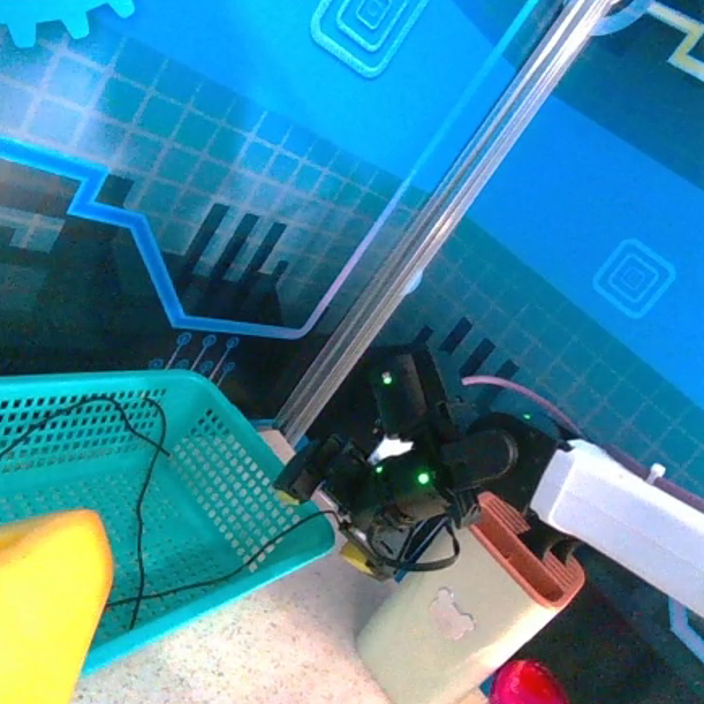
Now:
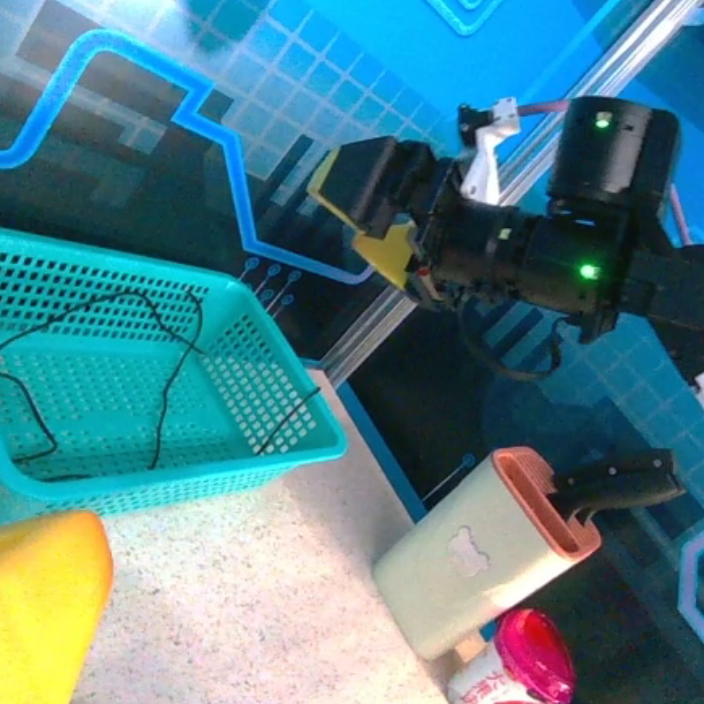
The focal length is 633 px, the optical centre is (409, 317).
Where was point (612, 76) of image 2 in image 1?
[529, 95]
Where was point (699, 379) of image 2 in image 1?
moved
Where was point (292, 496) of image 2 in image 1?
hidden
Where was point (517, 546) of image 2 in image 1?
[499, 603]
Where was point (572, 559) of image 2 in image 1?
[556, 607]
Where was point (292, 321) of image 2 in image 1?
[236, 386]
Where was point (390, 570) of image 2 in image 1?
[375, 642]
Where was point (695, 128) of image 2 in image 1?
[619, 139]
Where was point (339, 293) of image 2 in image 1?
[283, 350]
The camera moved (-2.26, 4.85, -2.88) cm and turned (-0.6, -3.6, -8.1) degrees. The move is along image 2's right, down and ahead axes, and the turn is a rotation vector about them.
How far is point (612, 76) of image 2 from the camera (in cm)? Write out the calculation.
In image 1: (529, 95)
Lens distortion: small
Without the rotation = (529, 95) rotated by (0.6, 3.6, 8.1) degrees = (603, 106)
Shift in y = 106 - 76 = 30 px
Pixels from centre = 106 - 317 = -211 px
Depth = (focal length * move down - pixels from centre * move ahead) / shift = (633 * 4.85 - (-211) * (-2.88)) / 30 = (3070.05 - 607.68) / 30 = 2462.37 / 30 = 82.1 cm
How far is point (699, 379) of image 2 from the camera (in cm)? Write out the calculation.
In image 1: it moved, so can't triangulate
Estimated depth ~ 33.3 cm
